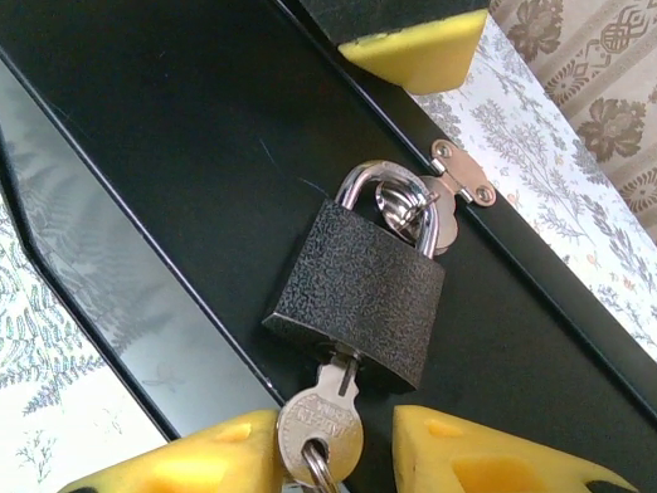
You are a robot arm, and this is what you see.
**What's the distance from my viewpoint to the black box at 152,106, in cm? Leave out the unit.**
10.5

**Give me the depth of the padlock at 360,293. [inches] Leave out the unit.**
3.8

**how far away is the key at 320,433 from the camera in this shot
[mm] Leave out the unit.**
84

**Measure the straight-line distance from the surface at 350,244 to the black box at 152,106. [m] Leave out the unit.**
0.052

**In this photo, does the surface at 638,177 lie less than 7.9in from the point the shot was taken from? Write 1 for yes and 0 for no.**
0

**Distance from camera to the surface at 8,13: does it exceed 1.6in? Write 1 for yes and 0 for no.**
1

